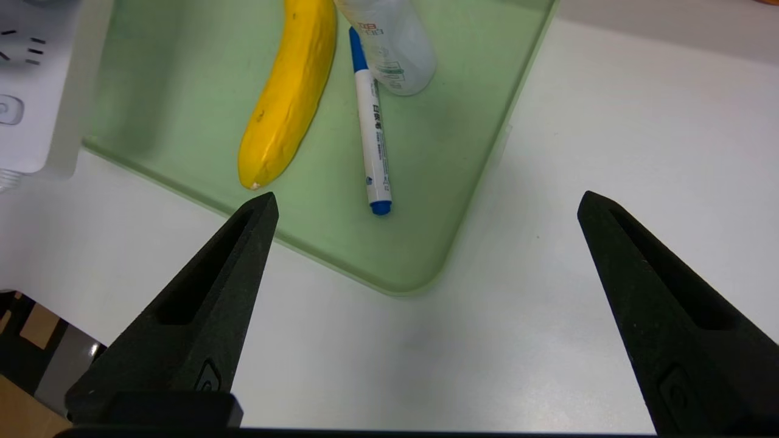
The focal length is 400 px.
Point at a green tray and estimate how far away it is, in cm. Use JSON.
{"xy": [190, 47], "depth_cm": 34.8}
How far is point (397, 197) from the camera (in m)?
0.286
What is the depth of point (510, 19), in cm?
28.5
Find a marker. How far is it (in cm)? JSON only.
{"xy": [372, 125], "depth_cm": 28.2}
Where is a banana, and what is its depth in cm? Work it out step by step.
Position in the image: (282, 114)
Endpoints: (265, 86), (318, 102)
Size in the image = sqrt((318 - 265)**2 + (102 - 86)**2) = 55 px
Real size ~ 3.9 cm
Distance = focal length * real size / size in the image = 400 * 3.9 / 55 = 28.4 cm
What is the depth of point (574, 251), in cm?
25.6
